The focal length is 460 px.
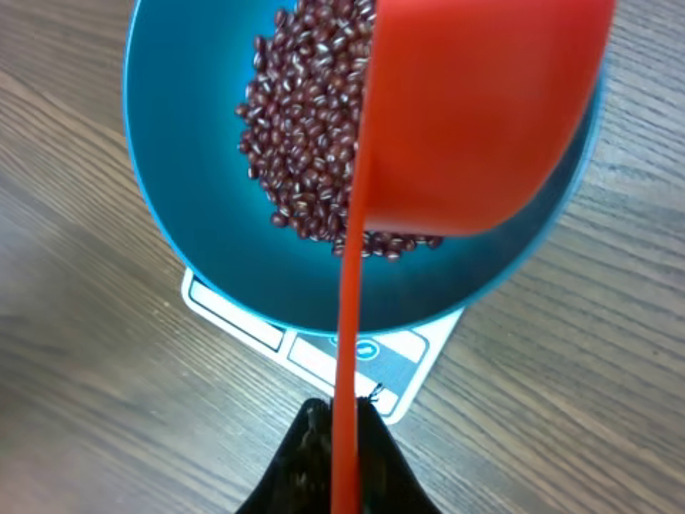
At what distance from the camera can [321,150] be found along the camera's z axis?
20.6 cm

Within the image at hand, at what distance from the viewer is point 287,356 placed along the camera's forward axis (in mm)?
268

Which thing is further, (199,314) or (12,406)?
(12,406)

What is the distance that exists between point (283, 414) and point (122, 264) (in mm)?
150

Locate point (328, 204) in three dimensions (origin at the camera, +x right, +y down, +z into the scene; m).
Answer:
(-0.006, -0.024, 0.212)

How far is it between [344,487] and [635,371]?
220 millimetres

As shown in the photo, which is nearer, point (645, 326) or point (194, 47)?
point (194, 47)

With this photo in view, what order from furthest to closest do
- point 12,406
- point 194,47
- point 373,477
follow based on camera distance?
point 12,406 > point 194,47 > point 373,477

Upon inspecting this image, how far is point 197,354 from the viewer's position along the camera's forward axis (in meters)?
0.307

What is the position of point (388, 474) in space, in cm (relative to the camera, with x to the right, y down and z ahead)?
(0.6, 3.0, 6.3)

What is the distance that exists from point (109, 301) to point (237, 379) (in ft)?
0.361

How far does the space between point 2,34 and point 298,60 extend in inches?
10.24

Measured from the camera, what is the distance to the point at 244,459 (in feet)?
1.003

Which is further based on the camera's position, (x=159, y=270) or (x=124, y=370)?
(x=124, y=370)

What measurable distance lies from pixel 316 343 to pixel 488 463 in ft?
0.383

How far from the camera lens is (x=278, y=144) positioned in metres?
0.218

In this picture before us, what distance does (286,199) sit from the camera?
0.722 ft

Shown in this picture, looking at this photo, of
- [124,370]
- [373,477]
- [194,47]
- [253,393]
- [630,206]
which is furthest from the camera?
[124,370]

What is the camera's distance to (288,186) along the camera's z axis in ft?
0.719

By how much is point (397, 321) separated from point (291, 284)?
5.3cm

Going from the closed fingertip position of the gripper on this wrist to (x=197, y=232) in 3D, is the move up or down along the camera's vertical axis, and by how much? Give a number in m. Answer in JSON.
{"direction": "up", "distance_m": 0.045}

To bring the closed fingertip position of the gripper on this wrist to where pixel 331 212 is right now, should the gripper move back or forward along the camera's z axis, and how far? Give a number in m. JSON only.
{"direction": "forward", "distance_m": 0.116}

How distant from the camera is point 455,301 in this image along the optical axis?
0.489 ft

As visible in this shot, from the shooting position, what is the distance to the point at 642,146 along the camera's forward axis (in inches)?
8.38

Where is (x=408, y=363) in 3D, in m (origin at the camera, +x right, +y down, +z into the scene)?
(0.035, 0.056, 0.242)

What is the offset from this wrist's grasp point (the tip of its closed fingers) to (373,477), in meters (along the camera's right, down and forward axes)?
(0.003, -0.005, -0.032)

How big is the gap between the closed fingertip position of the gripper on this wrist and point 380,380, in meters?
0.160
